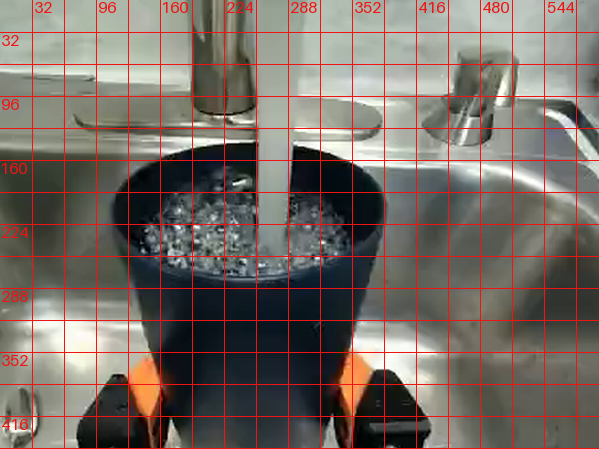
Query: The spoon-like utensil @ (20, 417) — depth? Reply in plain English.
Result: Around 0.317 m.
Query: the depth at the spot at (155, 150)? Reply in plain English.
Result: It's about 0.311 m away.
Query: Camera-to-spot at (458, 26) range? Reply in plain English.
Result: Roughly 0.384 m.
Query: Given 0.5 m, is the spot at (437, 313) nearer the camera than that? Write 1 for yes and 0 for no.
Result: 1
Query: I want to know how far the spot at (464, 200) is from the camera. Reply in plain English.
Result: The spot at (464, 200) sits about 0.331 m away.
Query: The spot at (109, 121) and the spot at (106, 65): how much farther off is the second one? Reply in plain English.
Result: Roughly 0.059 m.
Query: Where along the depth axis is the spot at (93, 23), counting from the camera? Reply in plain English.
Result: About 0.363 m from the camera.
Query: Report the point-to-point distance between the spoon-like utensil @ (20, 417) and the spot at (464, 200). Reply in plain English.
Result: I'd say 0.448 m.
